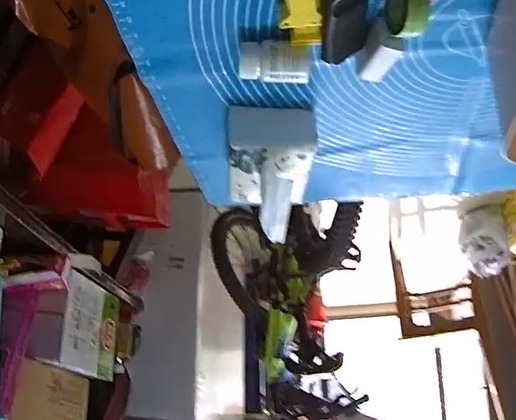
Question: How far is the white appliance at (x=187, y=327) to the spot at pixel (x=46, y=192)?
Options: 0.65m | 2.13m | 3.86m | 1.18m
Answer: 0.65m

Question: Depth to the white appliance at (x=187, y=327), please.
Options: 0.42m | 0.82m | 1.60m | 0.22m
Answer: 1.60m

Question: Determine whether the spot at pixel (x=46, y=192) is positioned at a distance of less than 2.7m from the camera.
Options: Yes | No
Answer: Yes

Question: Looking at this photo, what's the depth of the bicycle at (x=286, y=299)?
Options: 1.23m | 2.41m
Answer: 1.23m

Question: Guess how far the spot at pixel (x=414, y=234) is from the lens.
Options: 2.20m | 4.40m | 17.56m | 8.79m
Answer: 2.20m

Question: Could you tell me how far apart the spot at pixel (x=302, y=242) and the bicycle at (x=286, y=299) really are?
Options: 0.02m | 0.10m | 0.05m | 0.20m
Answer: 0.20m

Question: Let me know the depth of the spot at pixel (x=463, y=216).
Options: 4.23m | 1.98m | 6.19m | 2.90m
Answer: 1.98m

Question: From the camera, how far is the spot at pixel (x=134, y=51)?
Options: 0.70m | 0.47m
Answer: 0.47m

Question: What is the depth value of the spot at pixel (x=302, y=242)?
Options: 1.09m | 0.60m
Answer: 1.09m

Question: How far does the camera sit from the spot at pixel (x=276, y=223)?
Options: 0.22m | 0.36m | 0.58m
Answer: 0.58m

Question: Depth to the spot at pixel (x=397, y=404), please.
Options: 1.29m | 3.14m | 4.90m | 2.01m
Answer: 3.14m

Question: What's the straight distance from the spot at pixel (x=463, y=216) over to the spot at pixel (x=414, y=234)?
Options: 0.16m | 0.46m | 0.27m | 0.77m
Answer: 0.27m

